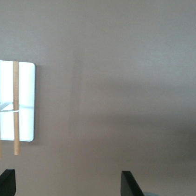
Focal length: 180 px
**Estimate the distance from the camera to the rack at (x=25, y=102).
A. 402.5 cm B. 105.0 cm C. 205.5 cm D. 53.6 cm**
D

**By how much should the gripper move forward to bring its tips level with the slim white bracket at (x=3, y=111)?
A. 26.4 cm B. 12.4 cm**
A

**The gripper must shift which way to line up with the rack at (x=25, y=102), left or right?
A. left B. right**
A

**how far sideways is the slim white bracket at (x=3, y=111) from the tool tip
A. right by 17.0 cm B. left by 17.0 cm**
B

